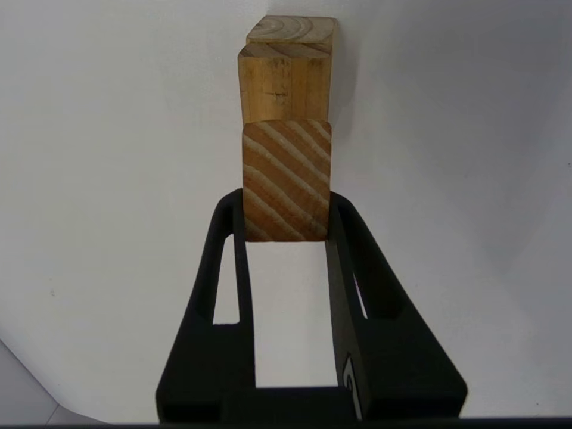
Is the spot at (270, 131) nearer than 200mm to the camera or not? yes
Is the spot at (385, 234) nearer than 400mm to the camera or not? yes
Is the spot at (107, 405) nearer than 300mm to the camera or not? no
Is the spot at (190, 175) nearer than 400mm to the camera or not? yes
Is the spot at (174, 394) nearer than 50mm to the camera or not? no
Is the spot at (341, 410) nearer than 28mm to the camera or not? no
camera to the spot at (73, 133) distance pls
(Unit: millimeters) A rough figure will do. 217mm
